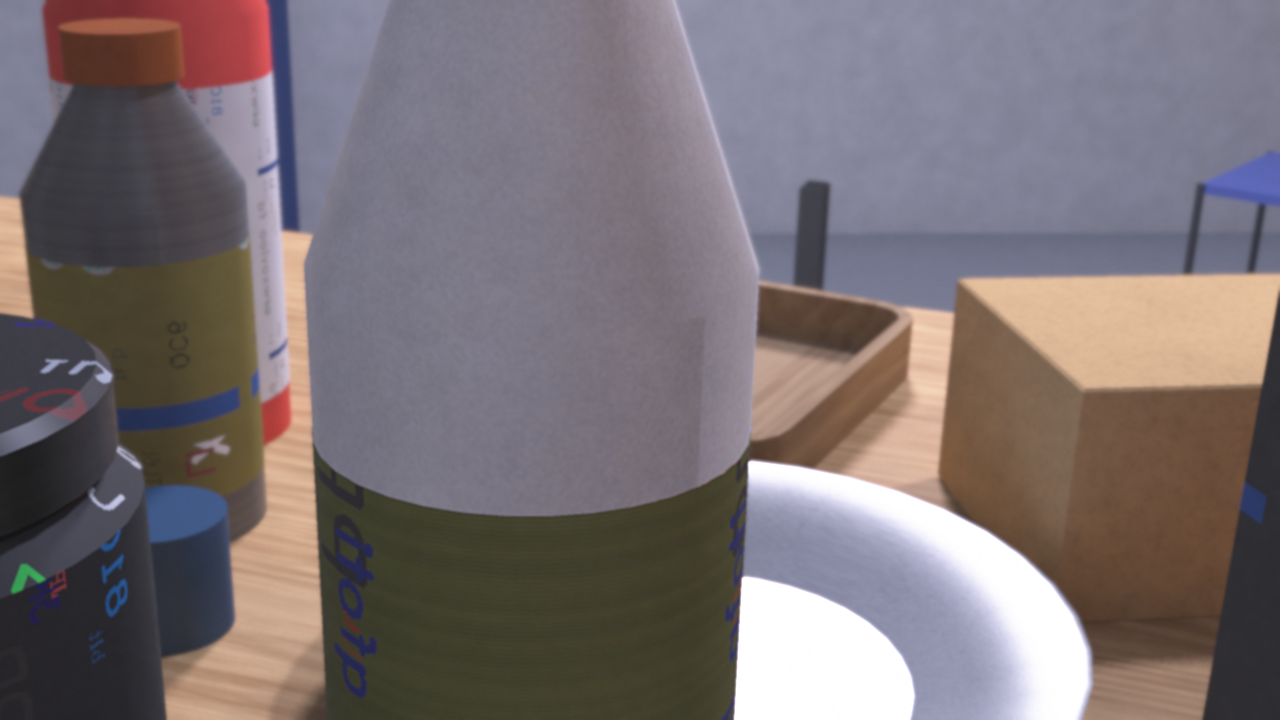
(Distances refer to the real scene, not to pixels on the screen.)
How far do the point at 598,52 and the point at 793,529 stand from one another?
254mm

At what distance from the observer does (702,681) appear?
20.0 cm

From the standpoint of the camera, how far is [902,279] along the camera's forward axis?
348.3 centimetres

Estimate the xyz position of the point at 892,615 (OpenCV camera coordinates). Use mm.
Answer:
(64, 64, 377)

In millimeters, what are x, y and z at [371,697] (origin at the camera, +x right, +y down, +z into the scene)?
(-35, 44, 196)

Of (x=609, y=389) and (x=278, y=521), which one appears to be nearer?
(x=609, y=389)

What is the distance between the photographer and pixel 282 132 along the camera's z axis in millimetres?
3429

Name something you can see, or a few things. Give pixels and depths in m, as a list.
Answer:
- bottle (152,260): 0.381 m

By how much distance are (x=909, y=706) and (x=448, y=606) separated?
18.7 cm

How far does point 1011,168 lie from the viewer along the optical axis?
3848mm

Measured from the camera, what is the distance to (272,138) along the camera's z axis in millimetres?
465

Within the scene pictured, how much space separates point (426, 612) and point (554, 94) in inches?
2.58

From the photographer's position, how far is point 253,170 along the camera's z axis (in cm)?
45.5

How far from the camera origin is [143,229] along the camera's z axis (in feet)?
1.240

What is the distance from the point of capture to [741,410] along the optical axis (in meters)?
0.194

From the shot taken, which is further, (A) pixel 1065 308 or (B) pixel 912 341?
(B) pixel 912 341

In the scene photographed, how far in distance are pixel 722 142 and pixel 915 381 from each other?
3.242 meters
